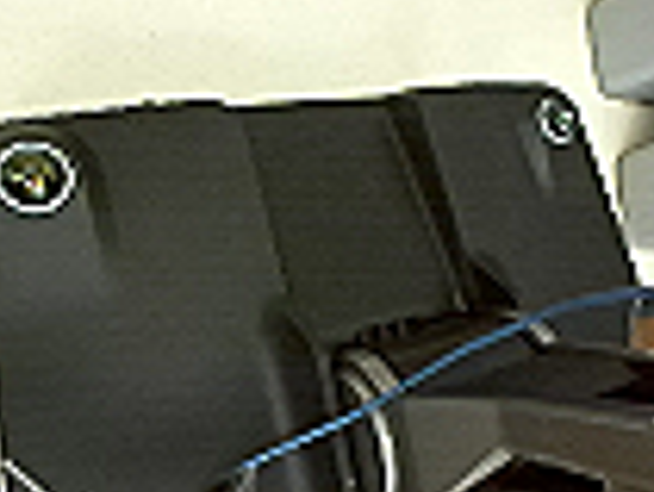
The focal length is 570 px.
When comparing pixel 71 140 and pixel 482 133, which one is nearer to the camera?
pixel 71 140

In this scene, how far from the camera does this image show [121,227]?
440mm

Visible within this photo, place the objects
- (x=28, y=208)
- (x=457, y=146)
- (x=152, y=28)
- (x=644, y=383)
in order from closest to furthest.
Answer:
1. (x=644, y=383)
2. (x=28, y=208)
3. (x=457, y=146)
4. (x=152, y=28)

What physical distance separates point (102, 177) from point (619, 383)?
387 mm

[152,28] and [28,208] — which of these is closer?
[28,208]

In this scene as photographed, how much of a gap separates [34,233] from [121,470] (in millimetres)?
182

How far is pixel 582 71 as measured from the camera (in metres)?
0.97

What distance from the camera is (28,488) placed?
15.03 inches

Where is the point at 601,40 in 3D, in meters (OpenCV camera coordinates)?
(0.475, -0.356, 0.979)

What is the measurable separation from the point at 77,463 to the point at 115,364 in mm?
71

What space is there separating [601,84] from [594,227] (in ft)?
1.50

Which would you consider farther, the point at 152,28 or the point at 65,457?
the point at 152,28

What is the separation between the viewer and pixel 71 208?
0.43 meters

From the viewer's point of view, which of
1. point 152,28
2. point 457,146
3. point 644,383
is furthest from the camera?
point 152,28

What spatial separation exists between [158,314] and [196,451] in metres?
0.11

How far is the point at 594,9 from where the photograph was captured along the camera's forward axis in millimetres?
982

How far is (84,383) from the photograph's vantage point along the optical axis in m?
0.41

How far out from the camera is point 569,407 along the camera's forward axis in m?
0.28

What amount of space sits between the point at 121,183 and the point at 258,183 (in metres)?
0.11

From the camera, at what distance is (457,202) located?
1.857ft

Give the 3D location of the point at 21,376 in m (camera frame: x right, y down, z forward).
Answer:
(-0.212, 0.091, 0.395)

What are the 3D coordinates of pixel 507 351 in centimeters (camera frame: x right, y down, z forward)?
(13.6, 8.0, 42.3)

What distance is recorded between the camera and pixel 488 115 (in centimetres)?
61.4
